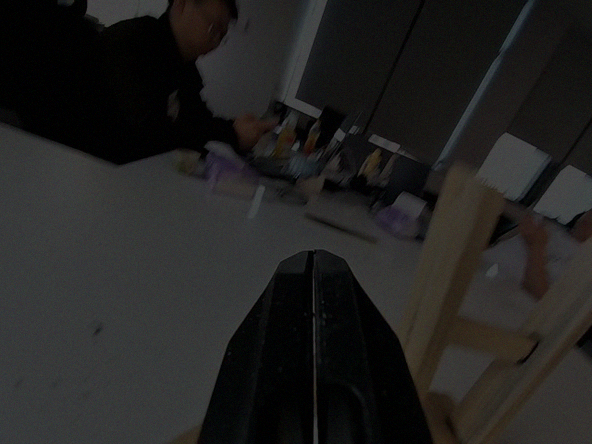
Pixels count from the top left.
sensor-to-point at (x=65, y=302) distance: 259 mm.
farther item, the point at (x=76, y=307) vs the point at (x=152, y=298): The point at (x=152, y=298).
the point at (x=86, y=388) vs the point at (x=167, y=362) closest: The point at (x=86, y=388).
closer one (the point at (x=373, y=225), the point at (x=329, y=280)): The point at (x=329, y=280).
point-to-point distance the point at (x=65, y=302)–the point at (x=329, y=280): 297 mm.
